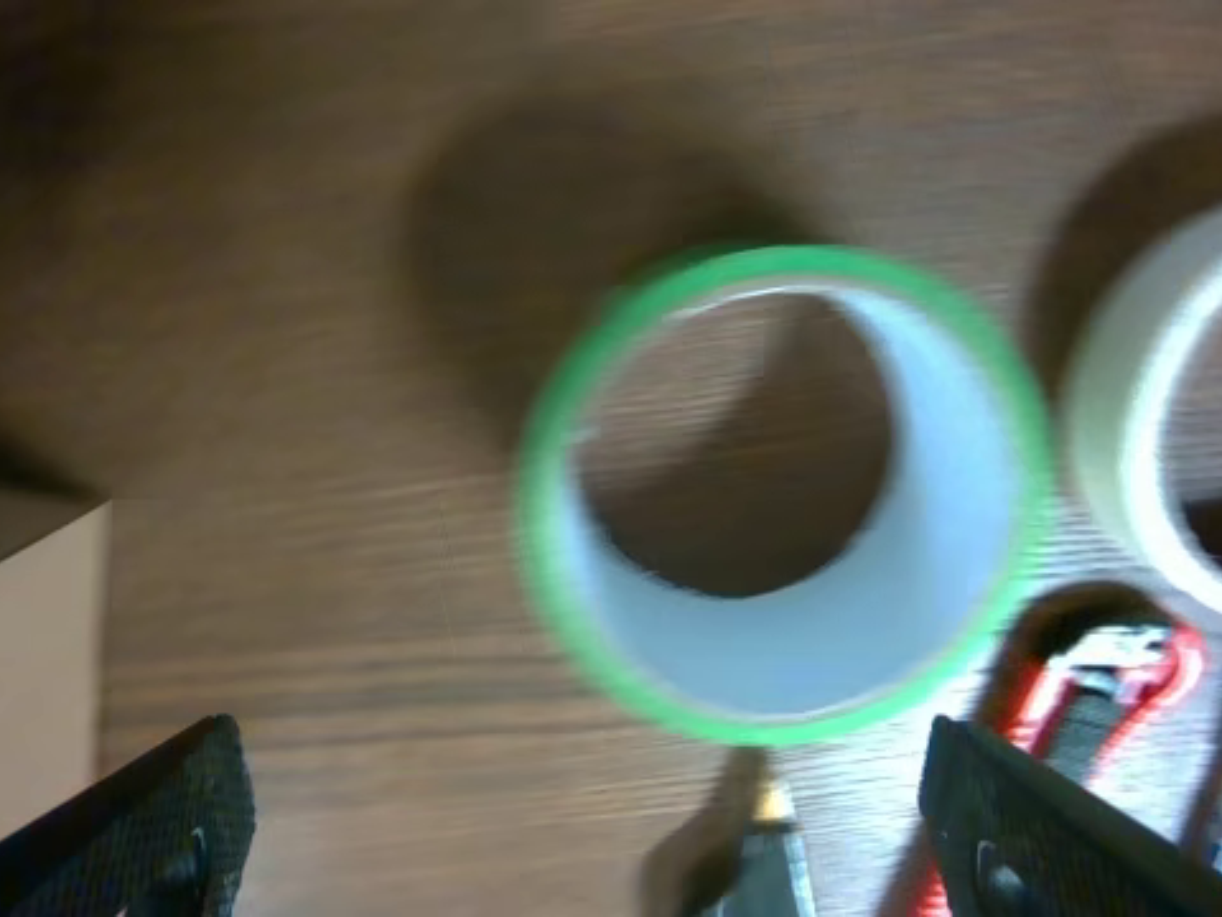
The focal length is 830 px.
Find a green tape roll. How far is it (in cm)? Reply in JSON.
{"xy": [795, 663], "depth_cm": 16.6}
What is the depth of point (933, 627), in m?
0.152
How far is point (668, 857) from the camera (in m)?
0.219
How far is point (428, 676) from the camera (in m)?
0.203
